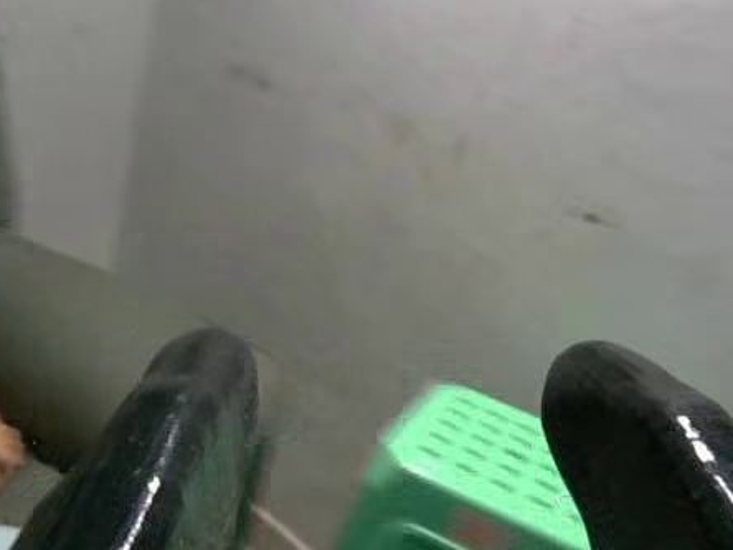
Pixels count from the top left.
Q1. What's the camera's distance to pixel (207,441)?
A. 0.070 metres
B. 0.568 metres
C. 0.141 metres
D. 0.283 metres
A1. A

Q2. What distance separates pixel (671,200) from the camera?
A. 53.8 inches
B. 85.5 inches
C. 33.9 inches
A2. C

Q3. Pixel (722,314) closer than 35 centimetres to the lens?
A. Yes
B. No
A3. B

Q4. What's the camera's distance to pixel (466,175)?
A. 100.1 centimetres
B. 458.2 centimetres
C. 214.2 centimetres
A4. A

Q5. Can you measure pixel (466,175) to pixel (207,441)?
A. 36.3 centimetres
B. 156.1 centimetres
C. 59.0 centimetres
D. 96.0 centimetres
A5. D

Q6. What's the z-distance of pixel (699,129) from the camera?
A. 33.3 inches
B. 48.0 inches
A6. A

